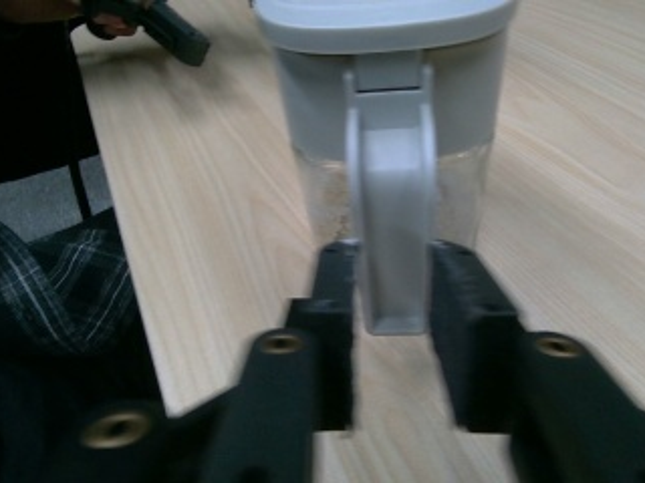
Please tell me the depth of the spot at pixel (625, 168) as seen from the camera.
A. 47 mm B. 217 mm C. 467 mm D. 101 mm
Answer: B.
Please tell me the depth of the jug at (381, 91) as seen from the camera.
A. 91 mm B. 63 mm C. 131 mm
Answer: A.
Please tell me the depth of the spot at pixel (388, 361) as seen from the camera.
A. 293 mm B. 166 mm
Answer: B.
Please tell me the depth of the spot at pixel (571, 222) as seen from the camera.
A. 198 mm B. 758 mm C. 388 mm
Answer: A.
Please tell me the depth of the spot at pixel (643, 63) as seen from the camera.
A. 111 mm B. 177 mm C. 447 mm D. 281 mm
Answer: D.
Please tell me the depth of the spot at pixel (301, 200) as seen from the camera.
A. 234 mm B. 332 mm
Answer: A.
